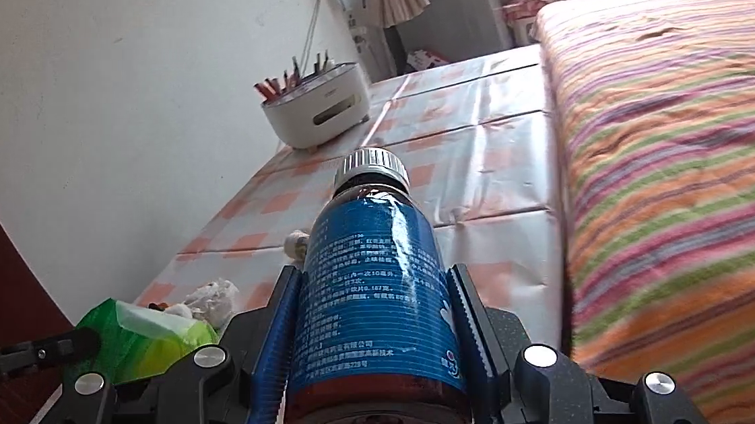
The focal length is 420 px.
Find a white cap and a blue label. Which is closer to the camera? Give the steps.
White cap: at (368, 160), depth ≈ 14.3 cm
Blue label: at (375, 312), depth ≈ 8.8 cm
Compare the depths: 8.8 < 14.3
Answer: blue label
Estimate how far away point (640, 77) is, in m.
0.536
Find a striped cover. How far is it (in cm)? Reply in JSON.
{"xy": [671, 157], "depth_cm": 34.6}
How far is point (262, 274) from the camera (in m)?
0.478
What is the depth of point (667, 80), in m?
0.492
